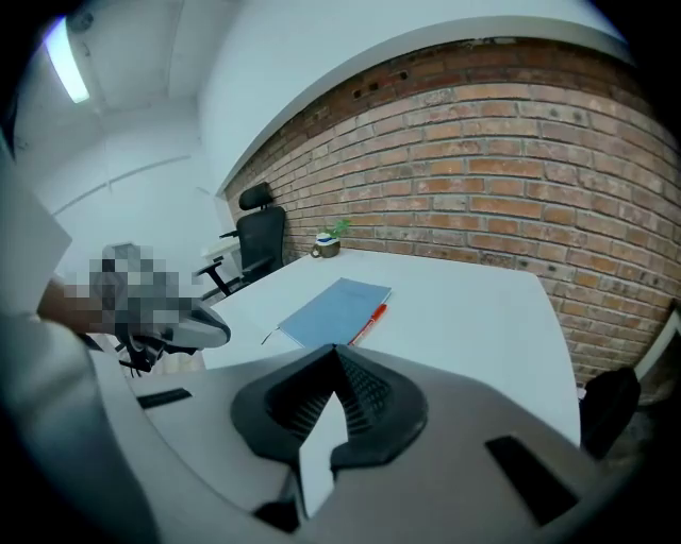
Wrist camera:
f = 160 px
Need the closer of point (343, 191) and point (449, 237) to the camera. Point (449, 237).
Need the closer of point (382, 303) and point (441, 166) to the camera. Point (382, 303).
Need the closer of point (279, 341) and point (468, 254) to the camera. Point (279, 341).
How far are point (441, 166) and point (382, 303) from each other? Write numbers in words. Forty-eight centimetres.
